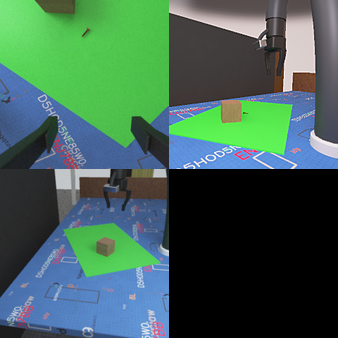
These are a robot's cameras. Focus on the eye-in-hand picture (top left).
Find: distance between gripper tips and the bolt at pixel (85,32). The fingertips are 17.1 cm from the bolt at pixel (85,32).
